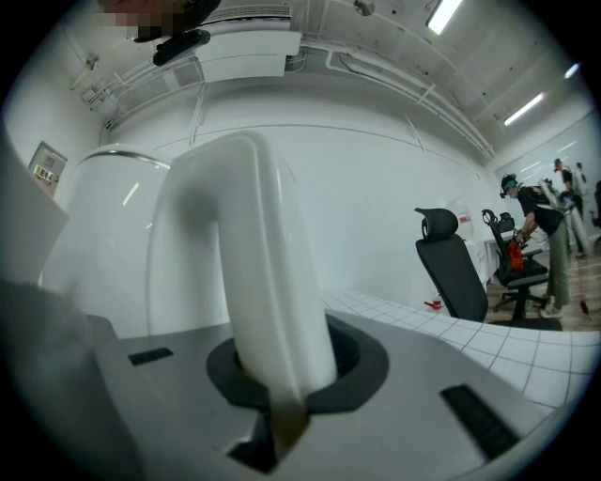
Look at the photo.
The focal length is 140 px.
depth at point (388, 216): 99.5cm
Euclidean point (416, 160)–point (341, 110): 99.3cm
viewer distance to point (402, 312): 36.6cm
point (416, 160) camera distance: 120.6cm
viewer distance to point (398, 155): 116.0cm
